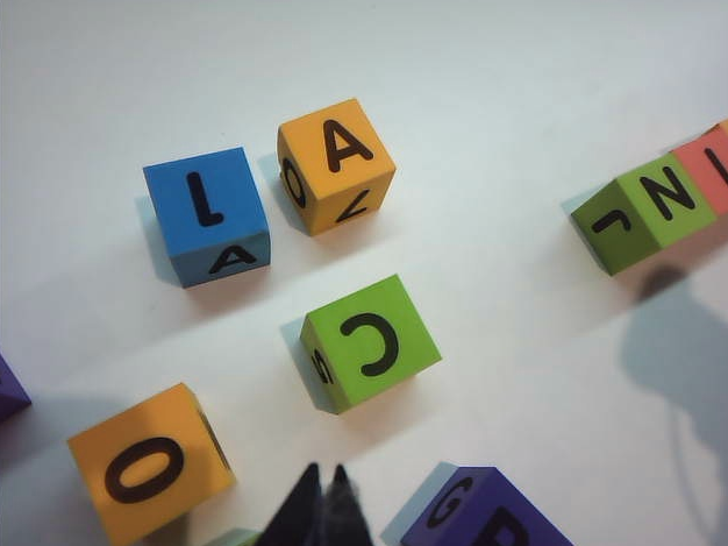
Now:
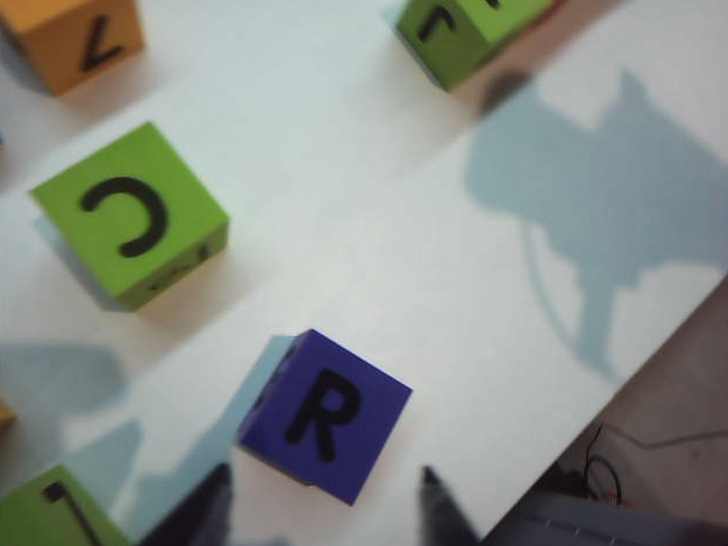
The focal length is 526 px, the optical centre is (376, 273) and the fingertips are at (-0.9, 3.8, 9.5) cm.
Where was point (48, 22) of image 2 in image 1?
[337, 193]
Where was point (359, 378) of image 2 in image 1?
[529, 523]
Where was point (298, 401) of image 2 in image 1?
[476, 531]
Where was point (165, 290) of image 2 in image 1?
[364, 402]
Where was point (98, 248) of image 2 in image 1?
[347, 365]
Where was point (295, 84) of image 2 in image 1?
[486, 252]
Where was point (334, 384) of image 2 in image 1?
[507, 523]
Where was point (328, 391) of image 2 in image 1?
[501, 528]
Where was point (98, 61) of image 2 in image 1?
[348, 216]
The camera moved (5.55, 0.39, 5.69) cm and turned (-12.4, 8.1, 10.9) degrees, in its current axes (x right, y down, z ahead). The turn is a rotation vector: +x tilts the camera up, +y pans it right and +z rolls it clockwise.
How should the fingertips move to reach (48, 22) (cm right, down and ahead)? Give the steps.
Same point in image 1: (337, 193)
Lens distortion: small
Corrected for the turn = (337, 193) rotated by (12.4, -8.1, -10.9) degrees = (229, 85)
Disparity in x = 229 - 48 = 181 px
Pixels from centre = 229 - 376 = -147 px
Depth = (focal length · move right - pixels from centre · move ahead) / disparity = (526 · 5.55 - (-147) · 5.69) / 181 = (2919.3 - (-836.43)) / 181 = 3755.73 / 181 = 20.7 cm
Right of the camera = (x - centre x) · depth / focal length = (48 - 376) · 20.7 / 526 = -12.9 cm
Down from the camera = (y - centre y) · depth / focal length = (22 - 273) · 20.7 / 526 = -9.9 cm
Offset = (right, down, depth) - fingertips = (-12.9, -9.9, 20.7) - (-0.9, 3.8, 9.5) = (-12.0, -13.7, 11.2) cm
Between the fingers? no
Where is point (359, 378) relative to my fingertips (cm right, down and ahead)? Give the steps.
Same point in image 1: (529, 523)
Lens distortion: small
Corrected for the turn = (529, 523) rotated by (12.4, -8.1, -10.9) degrees = (473, 367)
Disparity in x = 473 - 359 = 114 px
Pixels from centre = 473 - 376 = 97 px
Depth = (focal length · move right - pixels from centre · move ahead) / disparity = (526 · 5.55 - 97 · 5.69) / 114 = (2919.3 - 551.93) / 114 = 2367.37 / 114 = 20.8 cm
Right of the camera = (x - centre x) · depth / focal length = (359 - 376) · 20.8 / 526 = -0.7 cm
Down from the camera = (y - centre y) · depth / focal length = (378 - 273) · 20.8 / 526 = 4.2 cm
Offset = (right, down, depth) - fingertips = (-0.7, 4.2, 20.8) - (-0.9, 3.8, 9.5) = (0.2, 0.4, 11.3) cm
Between the fingers? no
